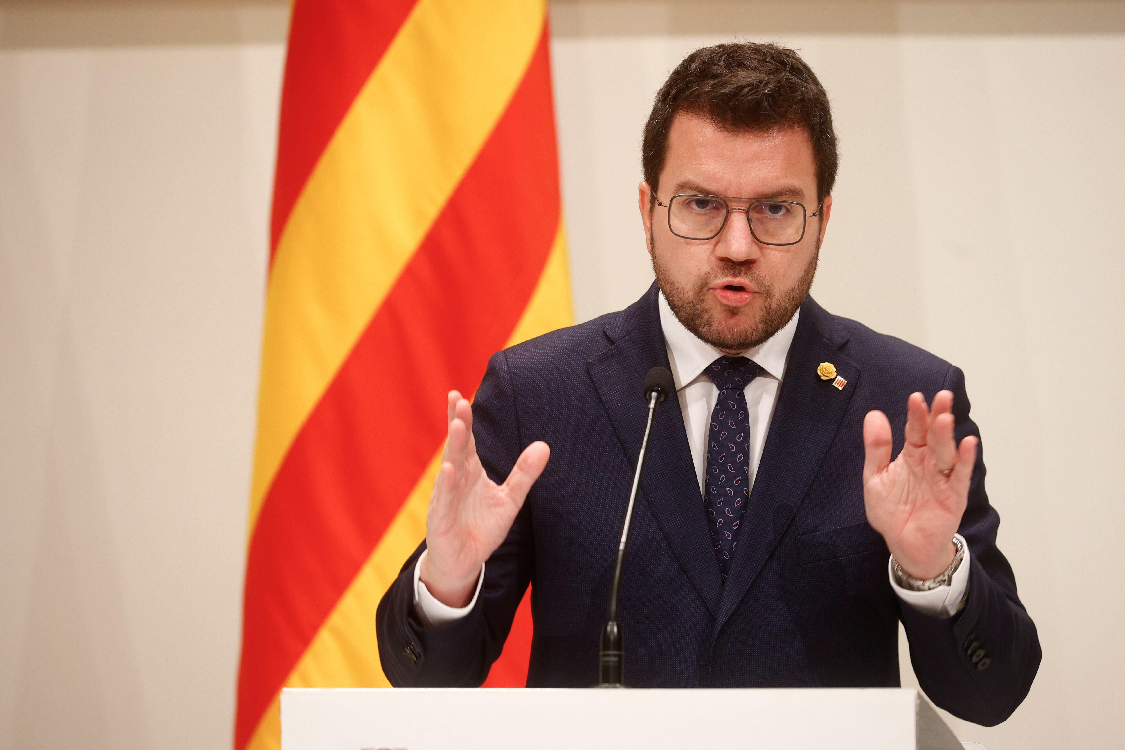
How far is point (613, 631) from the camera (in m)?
4.219
